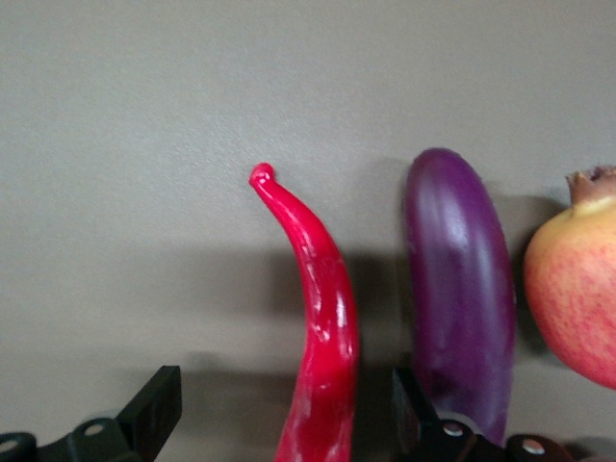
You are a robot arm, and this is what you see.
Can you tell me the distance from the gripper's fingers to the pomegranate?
120 millimetres
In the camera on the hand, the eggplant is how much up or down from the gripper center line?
up: 42 millimetres
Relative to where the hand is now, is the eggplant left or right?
right
